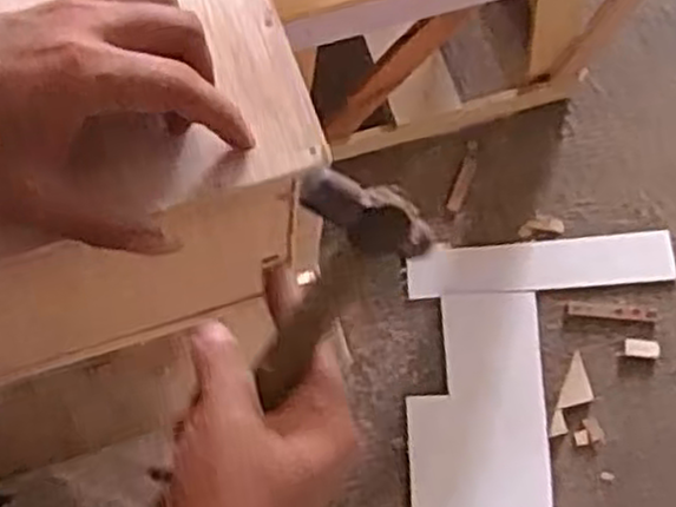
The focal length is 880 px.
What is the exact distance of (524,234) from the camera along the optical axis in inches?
60.45

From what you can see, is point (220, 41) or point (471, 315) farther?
point (471, 315)

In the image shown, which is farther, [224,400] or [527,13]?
[527,13]

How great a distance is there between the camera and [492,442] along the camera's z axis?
1.42 m

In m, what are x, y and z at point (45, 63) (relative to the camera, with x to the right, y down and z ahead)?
(-0.115, -0.075, 0.344)

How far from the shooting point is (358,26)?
1047 mm

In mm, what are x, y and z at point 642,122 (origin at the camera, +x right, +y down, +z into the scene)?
(553, -239, 1614)

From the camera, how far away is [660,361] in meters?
1.48

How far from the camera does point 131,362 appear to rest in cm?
72.4

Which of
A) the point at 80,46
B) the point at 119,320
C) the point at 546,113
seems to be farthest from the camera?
the point at 546,113

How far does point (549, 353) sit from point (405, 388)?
248mm

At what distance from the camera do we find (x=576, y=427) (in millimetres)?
1432

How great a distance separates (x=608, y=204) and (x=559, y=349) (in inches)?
10.89

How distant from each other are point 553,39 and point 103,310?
1138mm

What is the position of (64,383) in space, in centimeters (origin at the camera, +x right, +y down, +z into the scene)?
(-22.2, 10.6, 71.4)

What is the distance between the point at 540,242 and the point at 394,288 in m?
0.27

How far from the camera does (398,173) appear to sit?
5.072 feet

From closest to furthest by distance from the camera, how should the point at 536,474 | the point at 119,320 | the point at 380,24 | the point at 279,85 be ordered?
the point at 279,85 < the point at 119,320 < the point at 380,24 < the point at 536,474

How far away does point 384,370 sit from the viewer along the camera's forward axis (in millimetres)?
1467

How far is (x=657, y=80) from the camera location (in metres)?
1.64

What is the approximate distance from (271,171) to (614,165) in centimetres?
128.8

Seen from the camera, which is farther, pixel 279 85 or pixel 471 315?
pixel 471 315

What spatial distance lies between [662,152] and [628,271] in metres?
0.25
